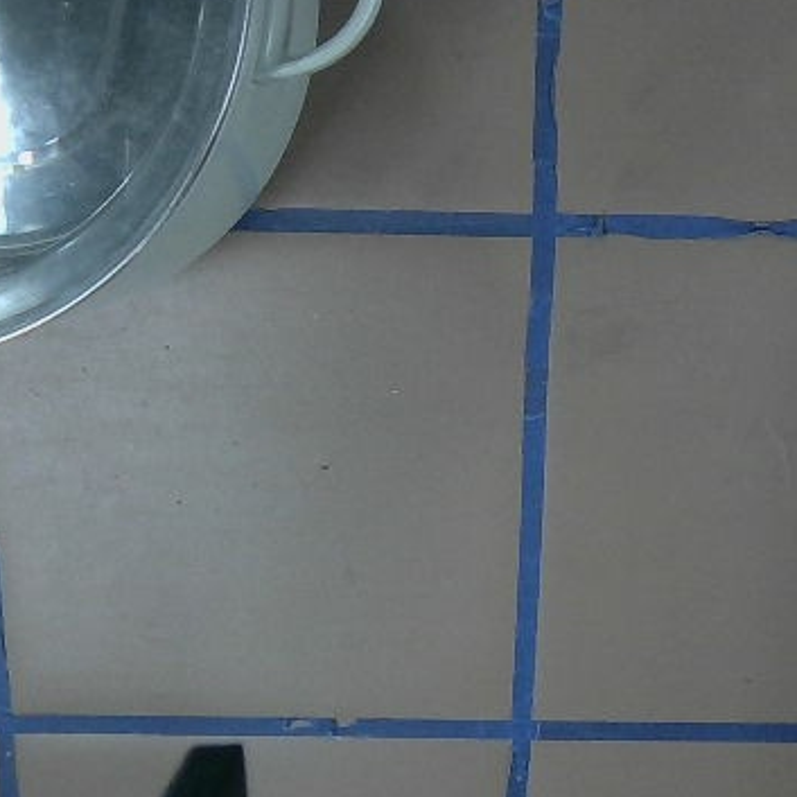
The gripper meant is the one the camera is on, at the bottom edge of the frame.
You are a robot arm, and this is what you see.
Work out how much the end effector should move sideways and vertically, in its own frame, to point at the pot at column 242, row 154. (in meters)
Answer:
0.091 meters to the left and 0.116 meters up
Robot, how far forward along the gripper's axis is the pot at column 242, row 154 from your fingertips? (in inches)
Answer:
~7.6 inches
